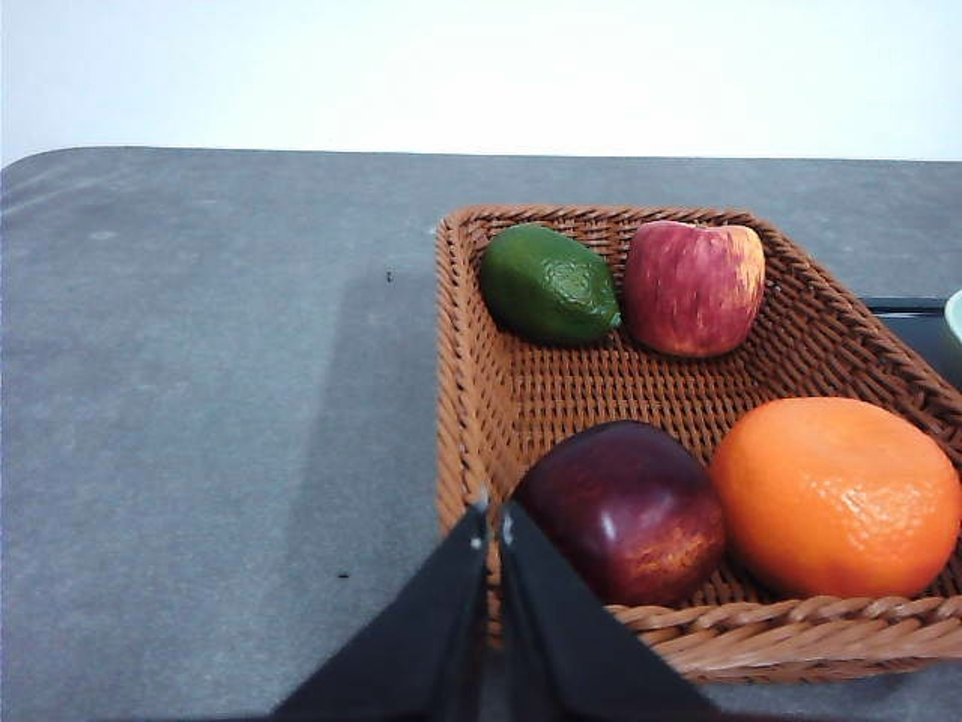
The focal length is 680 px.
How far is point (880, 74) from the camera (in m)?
0.689
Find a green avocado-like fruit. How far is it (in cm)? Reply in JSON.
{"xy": [546, 285], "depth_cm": 34.8}
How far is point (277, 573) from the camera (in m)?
0.256
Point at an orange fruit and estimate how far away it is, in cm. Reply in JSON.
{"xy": [844, 500], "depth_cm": 20.6}
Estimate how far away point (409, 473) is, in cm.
30.5
